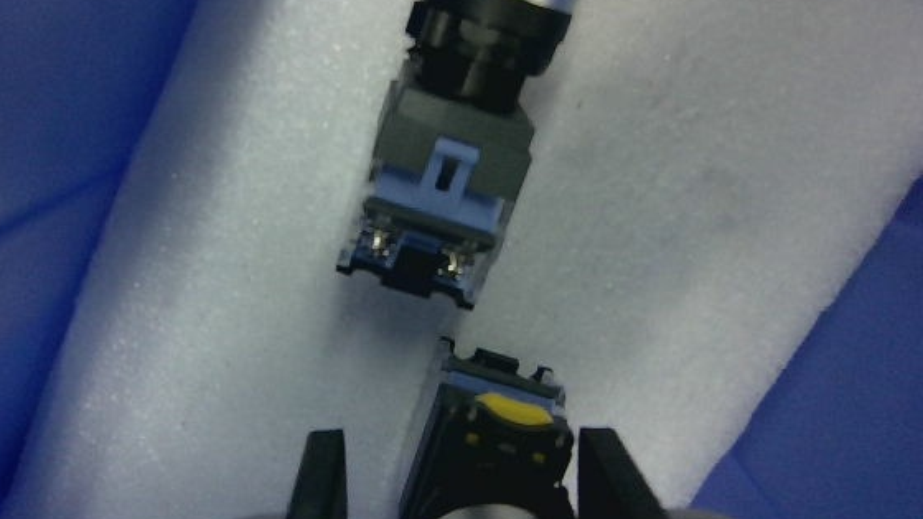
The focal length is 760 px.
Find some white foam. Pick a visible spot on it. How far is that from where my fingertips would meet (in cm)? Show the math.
Where the fingertips would meet: at (459, 476), depth ≈ 16.0 cm
White foam: at (722, 107), depth ≈ 17.8 cm
Ahead = object depth - fingertip depth = 17.8 - 16.0 = 1.8 cm
Right of the fingertips ≈ 6.3 cm
Down from the fingertips ≈ -7.9 cm
Distance = √(ahead² + right² + down²) = √(1.8² + 6.3² + (-7.9)²) = 10.3 cm
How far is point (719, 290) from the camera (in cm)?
18.8
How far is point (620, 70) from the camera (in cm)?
17.6
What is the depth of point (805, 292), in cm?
18.9
